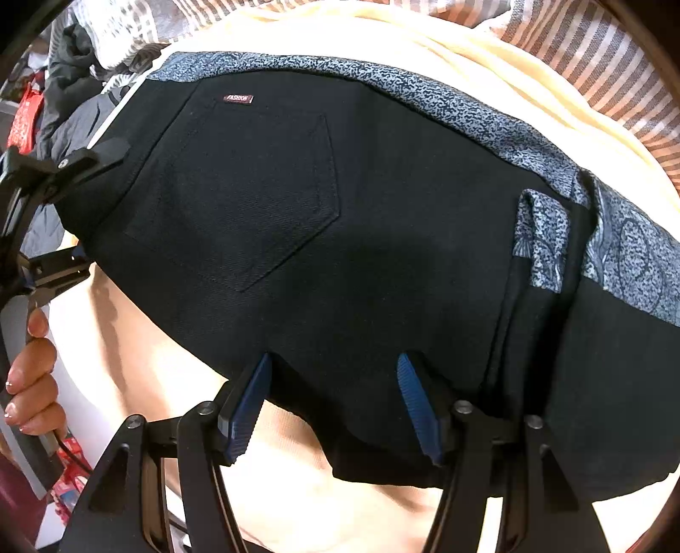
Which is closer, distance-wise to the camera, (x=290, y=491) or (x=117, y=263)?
(x=290, y=491)

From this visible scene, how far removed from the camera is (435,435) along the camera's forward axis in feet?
0.214

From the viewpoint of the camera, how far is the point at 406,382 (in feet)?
0.313

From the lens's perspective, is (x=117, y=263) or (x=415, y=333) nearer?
(x=415, y=333)

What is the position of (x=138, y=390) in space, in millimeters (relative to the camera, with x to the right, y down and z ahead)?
(-120, 60, 117)

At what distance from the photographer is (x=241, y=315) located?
11.8 cm

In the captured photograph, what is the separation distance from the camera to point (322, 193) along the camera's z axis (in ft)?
0.388

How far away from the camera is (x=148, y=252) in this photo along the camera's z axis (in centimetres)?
13.1

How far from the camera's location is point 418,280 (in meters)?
0.110

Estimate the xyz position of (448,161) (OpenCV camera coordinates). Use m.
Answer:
(0.056, -0.065, 0.113)

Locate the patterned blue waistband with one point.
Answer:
[383,89]

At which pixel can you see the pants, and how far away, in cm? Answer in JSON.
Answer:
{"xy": [298, 238], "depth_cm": 11.9}

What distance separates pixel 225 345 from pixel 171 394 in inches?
1.88

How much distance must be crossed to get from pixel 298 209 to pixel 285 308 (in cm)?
4.7

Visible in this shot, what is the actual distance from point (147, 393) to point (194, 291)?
0.071 metres

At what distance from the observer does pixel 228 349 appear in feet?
0.382

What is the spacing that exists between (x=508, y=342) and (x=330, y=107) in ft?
0.492

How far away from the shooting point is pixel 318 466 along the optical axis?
4.27 inches
